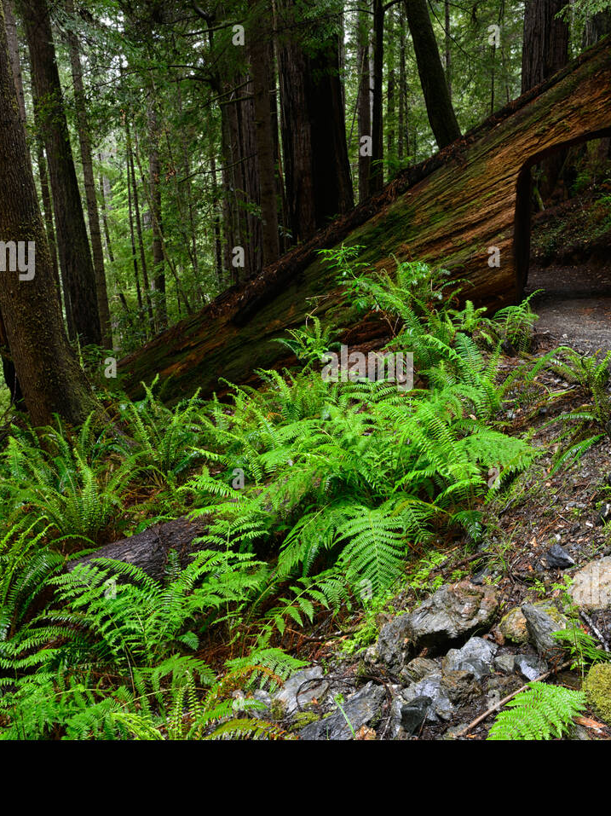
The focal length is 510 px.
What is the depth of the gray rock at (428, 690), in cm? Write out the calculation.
Edges: (431, 674), (447, 720)
True size ≈ 19.2 cm
Size in pixels = sqrt((447 - 431)^2 + (720 - 674)^2) = 49 px
Distance = focal length * true size / size in pixels = 510 * 19.2 / 49 = 199.8 cm
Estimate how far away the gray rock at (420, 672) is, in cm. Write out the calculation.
Edges: (400, 678), (436, 660)
True size ≈ 17.1 cm
Size in pixels = sqrt((436 - 400)^2 + (678 - 660)^2) = 40 px
Distance = focal length * true size / size in pixels = 510 * 17.1 / 40 = 218.0 cm
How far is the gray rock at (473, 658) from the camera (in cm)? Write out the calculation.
Edges: (447, 653), (492, 668)
True size ≈ 19.8 cm
Size in pixels = sqrt((492 - 447)^2 + (668 - 653)^2) = 47 px
Distance = focal length * true size / size in pixels = 510 * 19.8 / 47 = 214.9 cm
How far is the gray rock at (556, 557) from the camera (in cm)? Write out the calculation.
Edges: (550, 546), (571, 566)
True size ≈ 13.9 cm
Size in pixels = sqrt((571 - 550)^2 + (566 - 546)^2) = 29 px
Distance = focal length * true size / size in pixels = 510 * 13.9 / 29 = 244.4 cm
